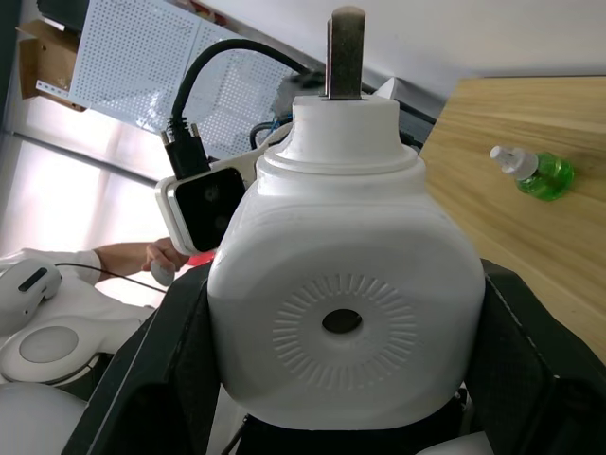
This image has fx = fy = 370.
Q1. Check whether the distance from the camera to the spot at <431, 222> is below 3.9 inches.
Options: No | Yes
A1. Yes

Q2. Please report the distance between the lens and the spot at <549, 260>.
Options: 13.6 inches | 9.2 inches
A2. 13.6 inches

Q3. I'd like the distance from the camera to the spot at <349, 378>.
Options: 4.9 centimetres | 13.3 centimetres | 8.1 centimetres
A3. 8.1 centimetres

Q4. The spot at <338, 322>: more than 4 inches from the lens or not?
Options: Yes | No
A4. No

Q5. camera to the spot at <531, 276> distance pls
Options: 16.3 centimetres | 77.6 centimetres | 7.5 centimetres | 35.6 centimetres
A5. 35.6 centimetres

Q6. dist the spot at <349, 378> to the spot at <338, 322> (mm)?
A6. 14 millimetres.

